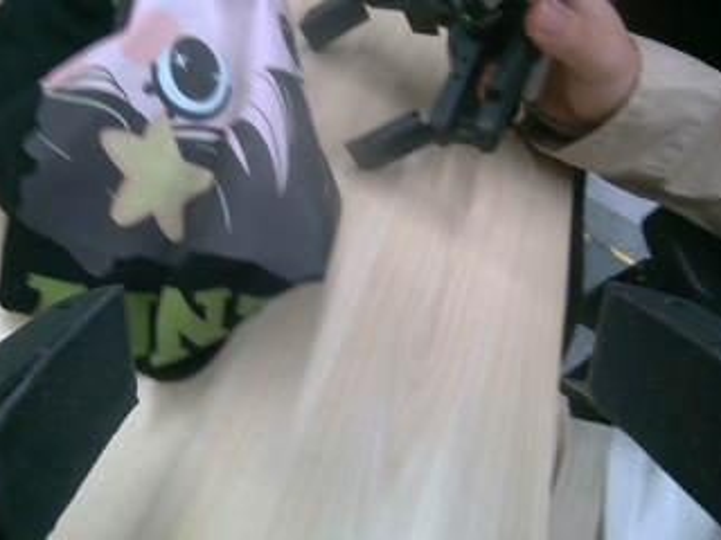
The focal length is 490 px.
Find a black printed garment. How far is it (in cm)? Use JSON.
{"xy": [163, 214], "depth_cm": 16.1}
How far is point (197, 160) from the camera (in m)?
0.162
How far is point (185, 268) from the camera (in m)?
0.142
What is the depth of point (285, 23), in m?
0.158
